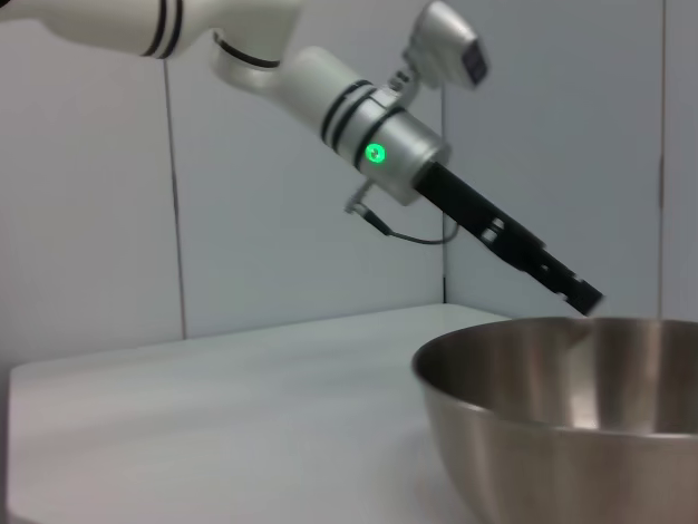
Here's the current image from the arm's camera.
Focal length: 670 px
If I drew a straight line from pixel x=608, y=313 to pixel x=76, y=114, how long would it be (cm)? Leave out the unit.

62.0

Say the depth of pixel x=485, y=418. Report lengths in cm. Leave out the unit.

32.1

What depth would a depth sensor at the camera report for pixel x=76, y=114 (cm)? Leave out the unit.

75.0

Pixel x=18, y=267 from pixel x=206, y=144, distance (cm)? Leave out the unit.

24.8

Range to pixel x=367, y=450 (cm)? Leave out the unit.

48.5

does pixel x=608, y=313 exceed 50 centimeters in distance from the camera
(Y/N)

Y

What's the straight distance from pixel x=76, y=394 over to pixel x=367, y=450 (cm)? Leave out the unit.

31.1

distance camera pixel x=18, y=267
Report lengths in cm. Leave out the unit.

74.1

